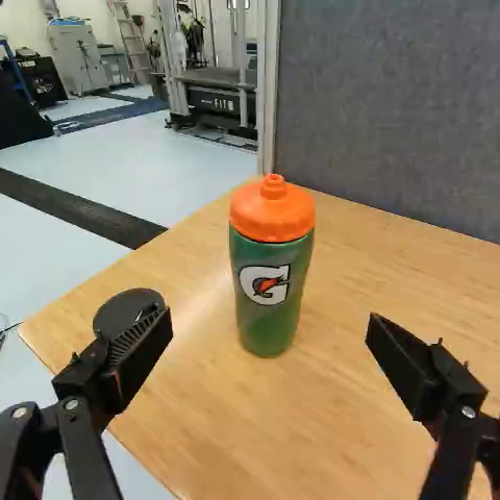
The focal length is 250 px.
[request] If the wrist rolled 180 degrees so the camera is upside down, would the orange lid at <272, 208> show up to the right or left of the grey divider at <436, 111>?
(A) right
(B) left
[reply] A
[request] Rotate the picture so its left edge becomes the top. Is the orange lid at <272, 208> now above or below the grey divider at <436, 111>?
(A) above
(B) below
[reply] A
[request] With two side-by-side cameras at this spot, which would have the bigger pixel offset between views: the grey divider at <436, 111> or the orange lid at <272, 208>?
(A) the grey divider
(B) the orange lid
[reply] B
